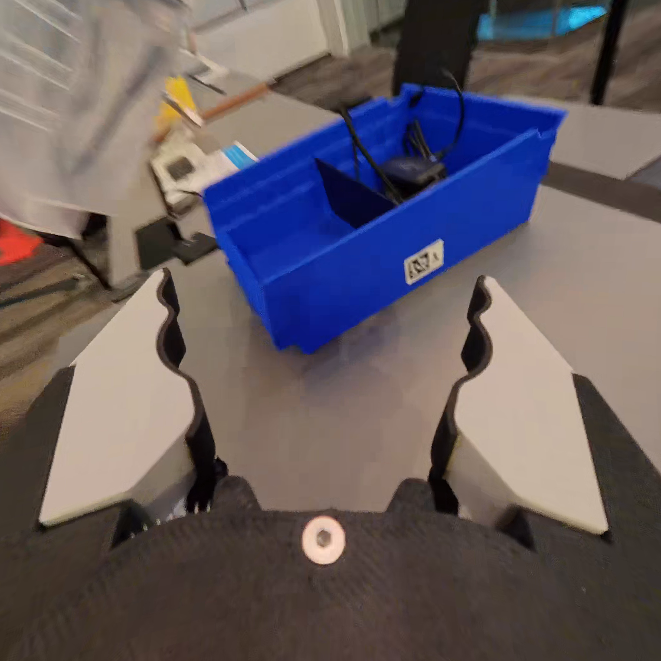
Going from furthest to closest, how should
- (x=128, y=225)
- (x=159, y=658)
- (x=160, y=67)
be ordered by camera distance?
(x=128, y=225), (x=160, y=67), (x=159, y=658)

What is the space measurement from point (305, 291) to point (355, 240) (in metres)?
0.05

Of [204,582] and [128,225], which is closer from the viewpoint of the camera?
[204,582]

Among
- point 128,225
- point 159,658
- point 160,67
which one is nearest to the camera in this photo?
point 159,658

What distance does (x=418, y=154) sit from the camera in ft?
1.38

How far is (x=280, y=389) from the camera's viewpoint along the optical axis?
12.01 inches

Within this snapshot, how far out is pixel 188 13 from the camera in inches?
7.49

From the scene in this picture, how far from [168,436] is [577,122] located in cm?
58.8

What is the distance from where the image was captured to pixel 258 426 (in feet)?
0.95

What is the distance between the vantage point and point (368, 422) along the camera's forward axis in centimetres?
26.5

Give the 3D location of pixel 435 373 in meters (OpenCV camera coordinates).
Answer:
(0.080, 0.031, 0.275)

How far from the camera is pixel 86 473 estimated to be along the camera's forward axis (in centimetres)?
6.3

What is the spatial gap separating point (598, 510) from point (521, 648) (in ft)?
0.09

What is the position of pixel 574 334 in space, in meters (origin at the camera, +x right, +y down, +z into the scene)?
(0.181, 0.001, 0.265)

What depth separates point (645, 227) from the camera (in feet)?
1.00

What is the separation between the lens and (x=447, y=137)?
0.38 metres

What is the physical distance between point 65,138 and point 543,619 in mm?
254

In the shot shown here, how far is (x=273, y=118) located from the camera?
1184mm

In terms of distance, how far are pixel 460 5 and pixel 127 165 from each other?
98.9 centimetres

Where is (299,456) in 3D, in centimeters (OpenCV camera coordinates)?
(-2.3, 9.0, 26.3)

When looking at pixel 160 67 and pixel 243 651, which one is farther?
pixel 160 67

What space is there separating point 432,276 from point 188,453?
0.979 ft

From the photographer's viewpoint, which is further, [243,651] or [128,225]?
[128,225]
